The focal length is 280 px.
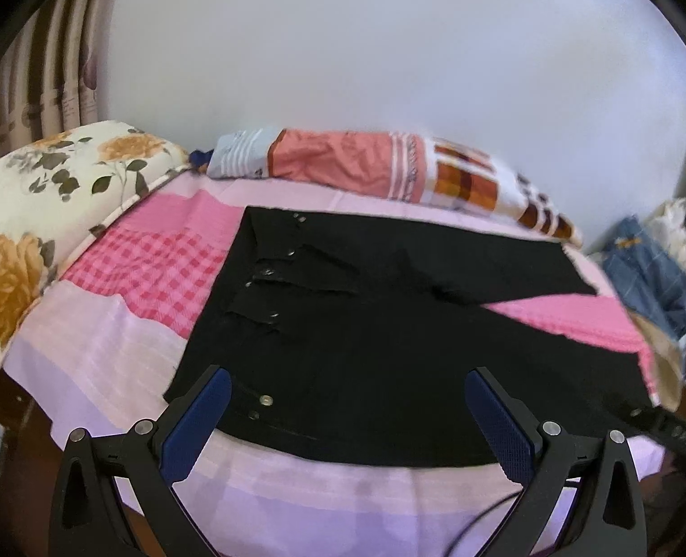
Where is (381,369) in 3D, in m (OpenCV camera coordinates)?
(0.036, 0.086, 0.251)

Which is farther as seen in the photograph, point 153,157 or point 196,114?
point 196,114

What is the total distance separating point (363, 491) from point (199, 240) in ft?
1.24

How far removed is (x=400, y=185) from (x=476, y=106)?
335 millimetres

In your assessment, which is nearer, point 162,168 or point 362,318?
point 362,318

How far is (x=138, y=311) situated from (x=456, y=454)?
1.256 feet

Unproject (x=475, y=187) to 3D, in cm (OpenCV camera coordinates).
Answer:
(30.1, -21.0, 55.6)

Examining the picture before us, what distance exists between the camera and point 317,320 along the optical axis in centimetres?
28.0

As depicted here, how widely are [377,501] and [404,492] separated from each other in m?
0.02

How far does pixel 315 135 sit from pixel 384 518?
716mm

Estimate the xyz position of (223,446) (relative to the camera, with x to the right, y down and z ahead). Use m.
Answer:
(-0.101, 0.140, 0.186)

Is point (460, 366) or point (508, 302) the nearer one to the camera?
point (460, 366)

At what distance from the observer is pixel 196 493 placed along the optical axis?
0.480 feet

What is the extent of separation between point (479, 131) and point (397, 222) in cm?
40.7

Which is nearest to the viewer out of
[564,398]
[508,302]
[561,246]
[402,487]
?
[402,487]

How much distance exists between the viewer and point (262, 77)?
21.96 inches

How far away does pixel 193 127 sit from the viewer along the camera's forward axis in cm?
64.1

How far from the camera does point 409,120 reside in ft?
2.01

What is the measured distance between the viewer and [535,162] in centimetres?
61.8

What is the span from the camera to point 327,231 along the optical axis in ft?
1.39

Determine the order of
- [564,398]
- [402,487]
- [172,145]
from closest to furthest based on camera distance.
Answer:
[402,487] → [564,398] → [172,145]

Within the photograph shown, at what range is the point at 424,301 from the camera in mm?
329

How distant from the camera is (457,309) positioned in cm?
33.1
